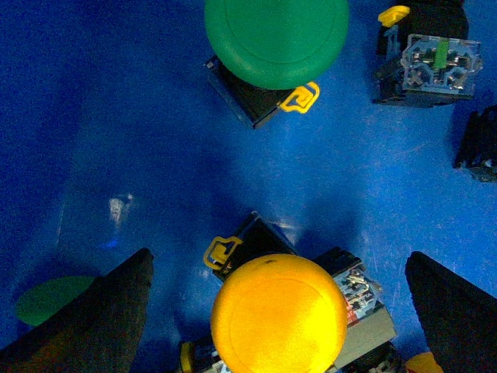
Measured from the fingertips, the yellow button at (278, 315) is 2 cm away.
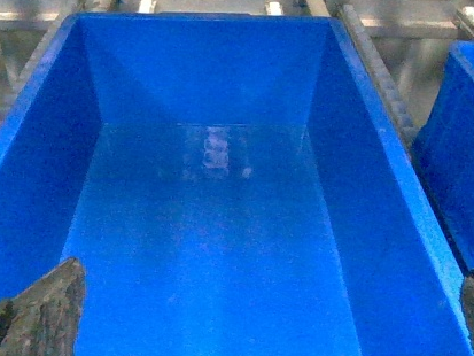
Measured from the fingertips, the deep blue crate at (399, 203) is 30 cm away.
